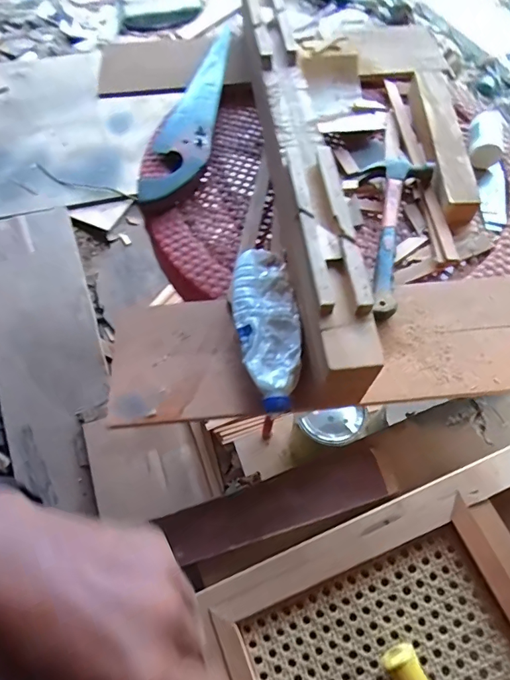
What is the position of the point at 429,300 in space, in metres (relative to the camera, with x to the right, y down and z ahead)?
(0.213, -0.048, 0.524)

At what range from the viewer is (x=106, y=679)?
0.622ft

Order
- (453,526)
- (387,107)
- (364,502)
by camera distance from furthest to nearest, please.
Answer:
1. (387,107)
2. (364,502)
3. (453,526)

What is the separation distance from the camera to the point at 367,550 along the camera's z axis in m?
0.415

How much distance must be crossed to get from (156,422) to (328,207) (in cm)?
29.0

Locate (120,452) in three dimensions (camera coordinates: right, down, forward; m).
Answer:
(-0.387, 0.323, 1.234)

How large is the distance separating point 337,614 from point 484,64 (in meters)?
1.898

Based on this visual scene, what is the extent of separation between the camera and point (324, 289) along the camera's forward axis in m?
0.397

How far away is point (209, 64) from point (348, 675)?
2.941 ft

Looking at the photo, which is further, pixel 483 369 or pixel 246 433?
pixel 246 433

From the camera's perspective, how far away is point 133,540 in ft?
0.770

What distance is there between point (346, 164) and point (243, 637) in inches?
25.38

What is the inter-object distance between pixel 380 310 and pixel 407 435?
0.511 ft

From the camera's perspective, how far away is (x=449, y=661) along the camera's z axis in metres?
0.380

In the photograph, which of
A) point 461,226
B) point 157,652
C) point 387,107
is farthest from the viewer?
point 387,107

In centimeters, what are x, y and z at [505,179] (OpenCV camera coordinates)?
(38.0, -24.5, 65.4)

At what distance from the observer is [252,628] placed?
1.369ft

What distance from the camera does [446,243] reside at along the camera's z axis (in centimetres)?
58.1

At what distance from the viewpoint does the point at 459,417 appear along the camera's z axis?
0.539 metres

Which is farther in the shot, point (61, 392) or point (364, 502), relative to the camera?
point (61, 392)

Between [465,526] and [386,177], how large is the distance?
0.460 m

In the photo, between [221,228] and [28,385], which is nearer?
[221,228]

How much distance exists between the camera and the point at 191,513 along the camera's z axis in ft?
1.579
